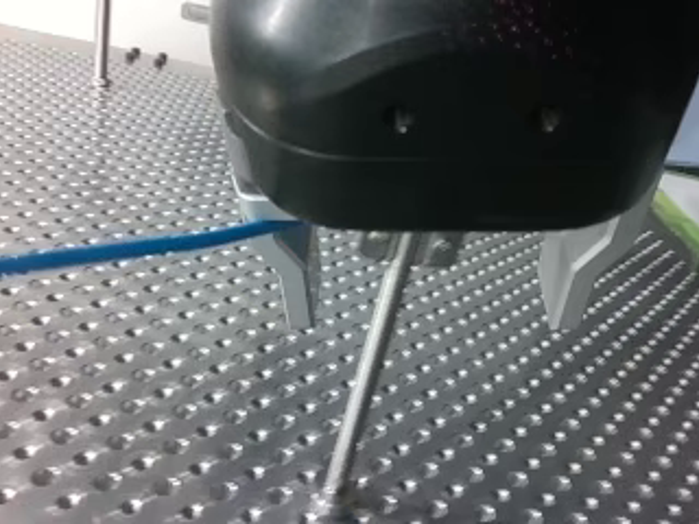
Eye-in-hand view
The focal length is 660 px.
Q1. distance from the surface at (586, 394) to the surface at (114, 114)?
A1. 43.9 centimetres.

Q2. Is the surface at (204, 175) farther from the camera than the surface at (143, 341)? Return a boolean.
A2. True

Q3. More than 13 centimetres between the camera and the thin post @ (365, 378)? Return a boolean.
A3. True

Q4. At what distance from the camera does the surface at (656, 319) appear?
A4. 43.9 centimetres.

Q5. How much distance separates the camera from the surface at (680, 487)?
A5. 29.1 centimetres.

